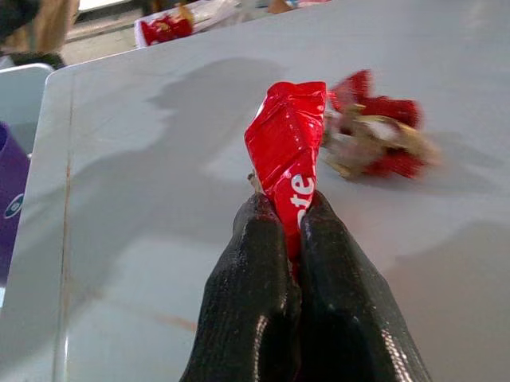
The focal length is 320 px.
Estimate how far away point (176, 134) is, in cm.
24.9
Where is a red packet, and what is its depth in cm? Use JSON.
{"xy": [284, 134], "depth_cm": 9.0}
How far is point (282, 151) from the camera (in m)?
0.089
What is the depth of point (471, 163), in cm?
17.7
